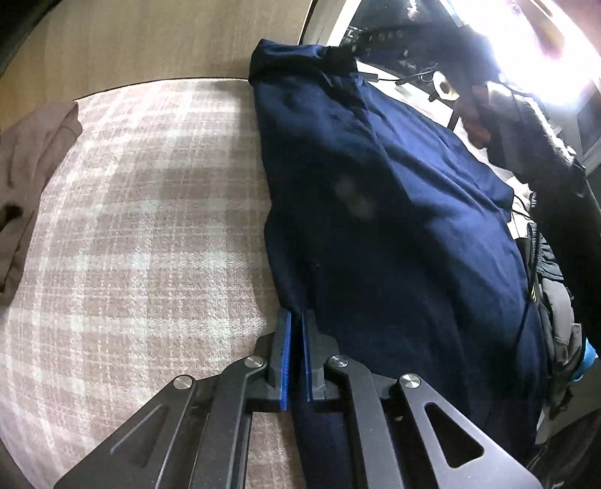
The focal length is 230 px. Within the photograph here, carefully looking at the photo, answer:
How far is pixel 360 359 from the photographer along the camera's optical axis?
10.9 centimetres

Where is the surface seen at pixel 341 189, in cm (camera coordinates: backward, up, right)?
(-14.1, 4.0, 2.7)

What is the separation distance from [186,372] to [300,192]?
0.121m

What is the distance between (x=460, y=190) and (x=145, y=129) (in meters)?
0.307

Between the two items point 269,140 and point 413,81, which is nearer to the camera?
point 269,140

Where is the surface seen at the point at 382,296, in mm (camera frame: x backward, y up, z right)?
(-123, -24, 47)

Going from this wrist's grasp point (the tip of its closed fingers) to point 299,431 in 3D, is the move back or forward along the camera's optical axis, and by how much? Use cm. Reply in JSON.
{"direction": "back", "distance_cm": 4.2}

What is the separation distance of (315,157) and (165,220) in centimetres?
10.5

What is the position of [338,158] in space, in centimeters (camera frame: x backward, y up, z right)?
(-14.7, 6.4, 2.7)

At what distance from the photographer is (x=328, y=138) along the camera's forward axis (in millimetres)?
154

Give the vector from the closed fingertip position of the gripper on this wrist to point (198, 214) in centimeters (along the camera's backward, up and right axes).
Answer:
(0.0, 5.9, -6.0)

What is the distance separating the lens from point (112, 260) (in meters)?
0.104

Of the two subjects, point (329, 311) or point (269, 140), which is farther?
point (269, 140)

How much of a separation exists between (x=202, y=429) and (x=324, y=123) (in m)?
0.200

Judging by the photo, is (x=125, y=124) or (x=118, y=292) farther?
(x=125, y=124)

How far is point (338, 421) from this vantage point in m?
0.089

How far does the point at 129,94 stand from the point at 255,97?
0.481ft

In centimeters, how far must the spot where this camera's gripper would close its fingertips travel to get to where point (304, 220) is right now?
5.3

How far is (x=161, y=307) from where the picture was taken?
105 mm

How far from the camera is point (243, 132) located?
0.554 ft

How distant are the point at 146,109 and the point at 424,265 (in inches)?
10.63

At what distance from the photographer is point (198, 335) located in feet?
0.346

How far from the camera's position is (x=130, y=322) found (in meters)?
0.096

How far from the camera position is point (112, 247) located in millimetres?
107

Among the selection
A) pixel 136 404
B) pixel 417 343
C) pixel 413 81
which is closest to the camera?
pixel 136 404

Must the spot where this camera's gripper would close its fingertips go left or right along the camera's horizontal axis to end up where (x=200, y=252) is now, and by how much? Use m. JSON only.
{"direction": "left", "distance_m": 0.055}

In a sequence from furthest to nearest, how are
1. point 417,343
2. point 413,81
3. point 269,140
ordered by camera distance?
1. point 413,81
2. point 269,140
3. point 417,343
